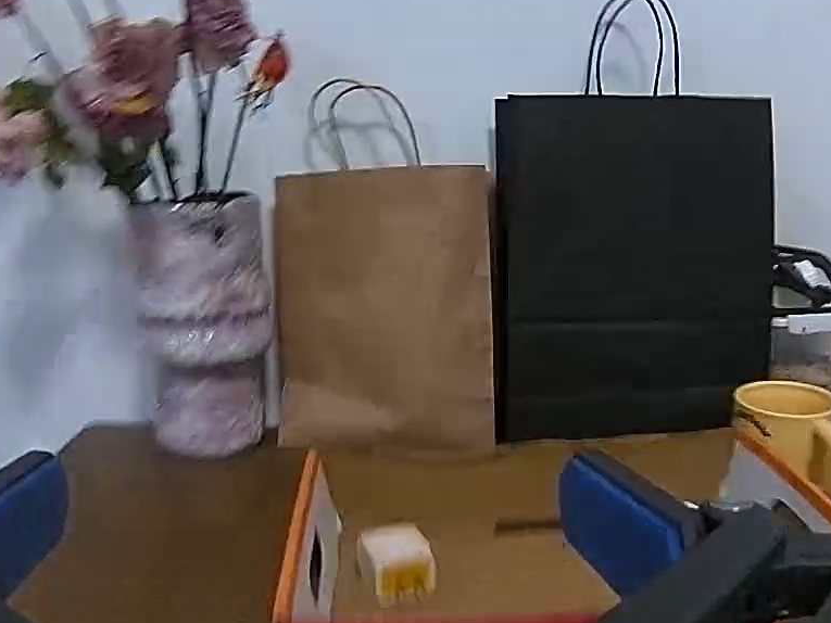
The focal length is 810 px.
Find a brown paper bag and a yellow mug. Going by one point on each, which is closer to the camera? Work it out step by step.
Brown paper bag: at (382, 253), depth ≈ 74.7 cm
Yellow mug: at (793, 415), depth ≈ 54.5 cm
Depths: 54.5 < 74.7
Answer: yellow mug
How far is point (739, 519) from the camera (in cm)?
9.1
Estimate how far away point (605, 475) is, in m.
0.126
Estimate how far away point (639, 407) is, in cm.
68.1
